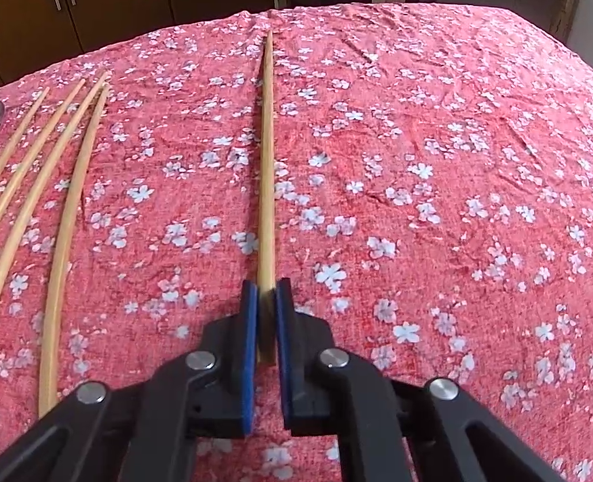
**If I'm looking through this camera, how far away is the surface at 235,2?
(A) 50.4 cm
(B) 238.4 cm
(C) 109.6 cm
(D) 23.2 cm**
C

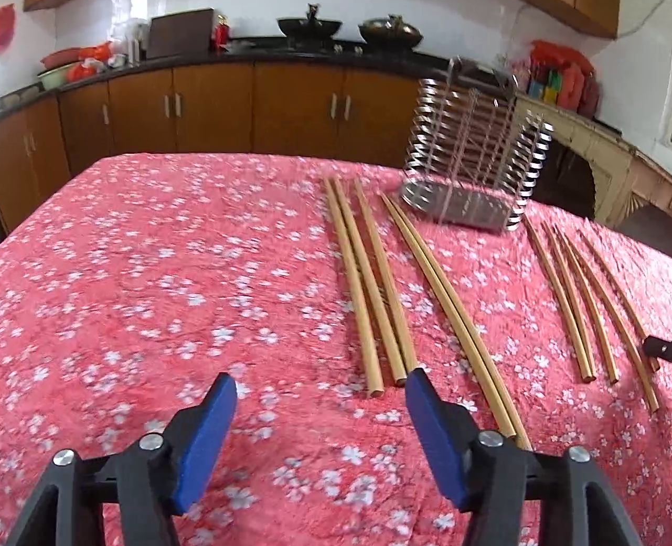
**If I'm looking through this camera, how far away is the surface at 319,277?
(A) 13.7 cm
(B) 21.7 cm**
B

